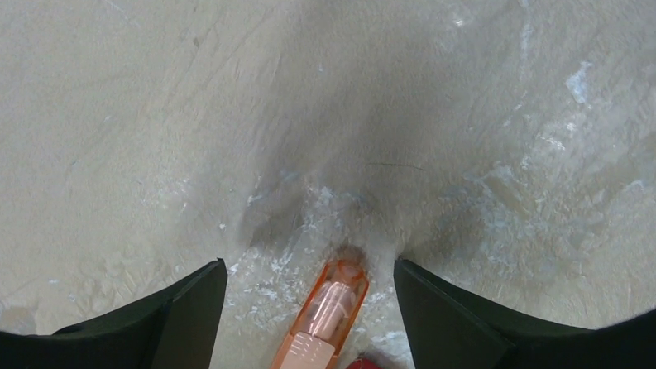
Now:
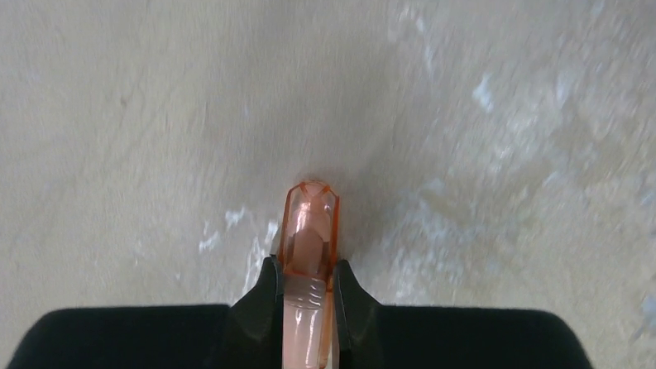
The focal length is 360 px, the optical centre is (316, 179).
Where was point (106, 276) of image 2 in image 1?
[152, 215]
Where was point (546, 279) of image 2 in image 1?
[604, 290]
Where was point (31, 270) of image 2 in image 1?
[82, 198]
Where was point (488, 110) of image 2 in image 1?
[580, 102]
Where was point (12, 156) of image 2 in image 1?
[80, 83]
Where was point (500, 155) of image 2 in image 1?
[582, 151]
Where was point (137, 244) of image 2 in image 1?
[188, 188]
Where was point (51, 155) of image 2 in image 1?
[117, 86]
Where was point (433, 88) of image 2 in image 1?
[523, 69]
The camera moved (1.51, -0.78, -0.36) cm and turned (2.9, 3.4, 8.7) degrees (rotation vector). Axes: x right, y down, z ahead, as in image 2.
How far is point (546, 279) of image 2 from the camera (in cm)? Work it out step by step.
Match in image 1: (604, 290)
Lens distortion: small
Without the rotation = (604, 290) rotated by (-2.9, -3.4, -8.7) degrees = (588, 262)
Parallax in x = 588 − 546 = 42 px
Pixels from centre = 588 − 316 = 272 px
Depth = (focal length × move right − pixels from centre × move ahead) ÷ parallax = (360 × 1.51 − 272 × (-0.36)) ÷ 42 = (543.6 − (-97.92)) ÷ 42 = 641.52 ÷ 42 = 15.3 cm
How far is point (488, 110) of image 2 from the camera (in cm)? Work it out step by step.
Match in image 1: (580, 102)
Lens distortion: small
Without the rotation = (580, 102) rotated by (-2.9, -3.4, -8.7) degrees = (533, 88)
Parallax in x = 533 − 488 = 45 px
Pixels from centre = 533 − 316 = 217 px
Depth = (focal length × move right − pixels from centre × move ahead) ÷ parallax = (360 × 1.51 − 217 × (-0.36)) ÷ 45 = (543.6 − (-78.12)) ÷ 45 = 621.72 ÷ 45 = 13.8 cm
